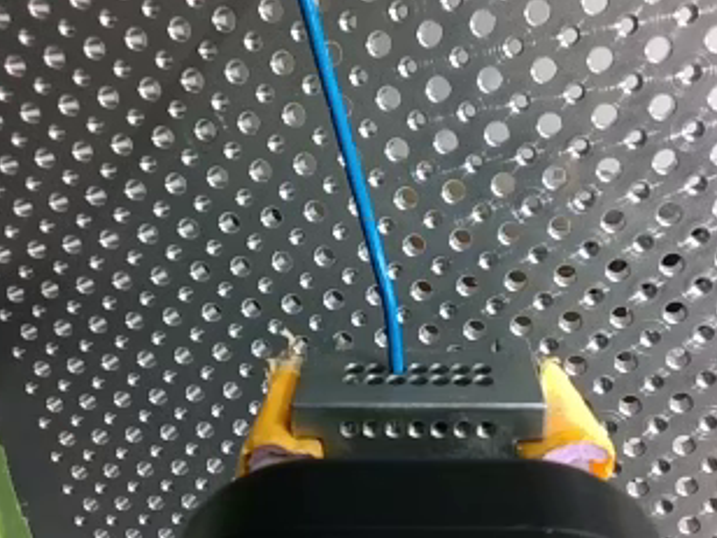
Which is further off, the connector at [417, 401] or the spot at pixel [650, 434]?
Answer:
spot at pixel [650, 434]
how far the spot at pixel [559, 441] from the spot at pixel [166, 217]
(Unit: centimeters) Roughly is fine.
Answer:
24
What's the depth to the spot at pixel [636, 224]? (Unit: centimeters) Roughly is fine.
Answer:
27
Compare the depth of the spot at pixel [559, 441] and the spot at pixel [322, 140]; which is closer to the camera?
Answer:
spot at pixel [559, 441]
what is distance between the connector at [417, 401] and the spot at pixel [322, 140]
(Unit: centimeters) Roughly is fine.
Answer:
20
